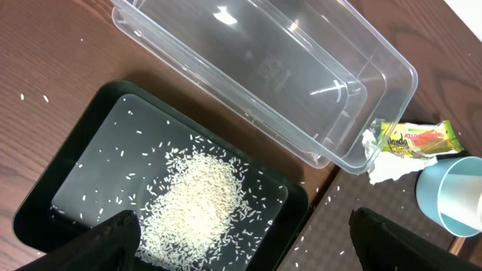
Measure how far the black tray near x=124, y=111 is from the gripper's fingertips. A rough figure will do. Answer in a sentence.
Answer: The gap is 24 cm.
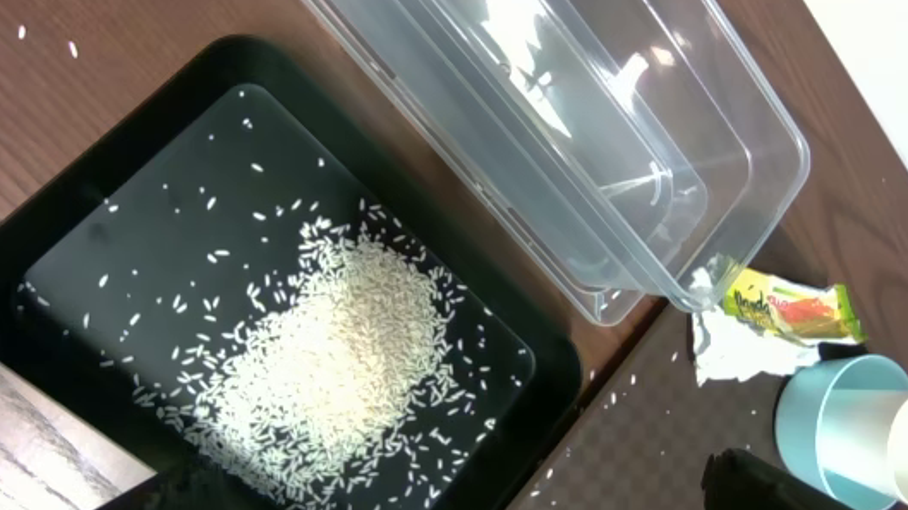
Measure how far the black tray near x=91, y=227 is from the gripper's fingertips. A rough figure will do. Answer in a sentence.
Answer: The gap is 26 cm.
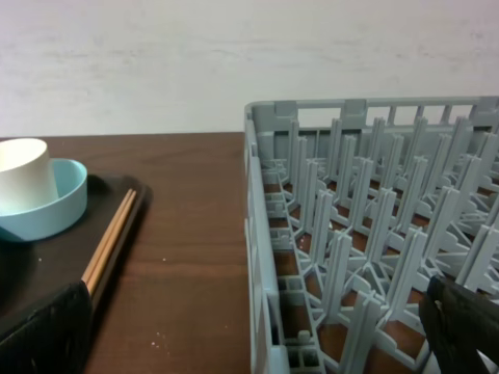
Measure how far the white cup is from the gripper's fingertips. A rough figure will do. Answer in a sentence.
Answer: The gap is 32 cm.
